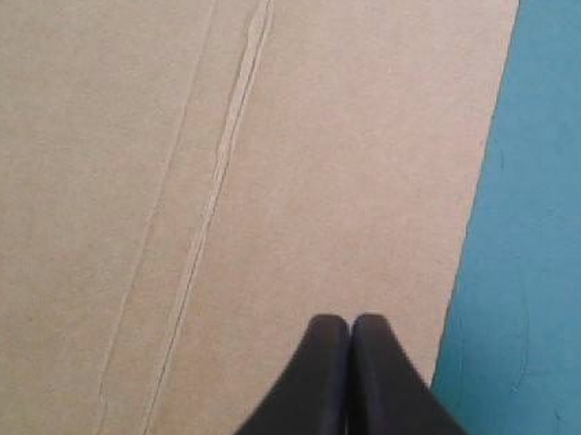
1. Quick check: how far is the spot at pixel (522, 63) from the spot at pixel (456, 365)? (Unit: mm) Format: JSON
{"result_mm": 119}
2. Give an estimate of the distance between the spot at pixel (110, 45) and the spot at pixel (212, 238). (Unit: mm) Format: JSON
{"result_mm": 95}
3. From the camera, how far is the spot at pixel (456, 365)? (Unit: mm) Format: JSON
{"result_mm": 251}
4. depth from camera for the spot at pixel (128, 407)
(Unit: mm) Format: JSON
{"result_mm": 269}
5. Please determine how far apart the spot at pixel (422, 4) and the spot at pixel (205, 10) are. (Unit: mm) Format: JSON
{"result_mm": 90}
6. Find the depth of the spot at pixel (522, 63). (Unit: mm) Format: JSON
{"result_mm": 261}
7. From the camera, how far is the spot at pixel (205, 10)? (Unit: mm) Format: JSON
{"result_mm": 287}
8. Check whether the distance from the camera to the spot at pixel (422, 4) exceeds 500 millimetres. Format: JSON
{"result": false}
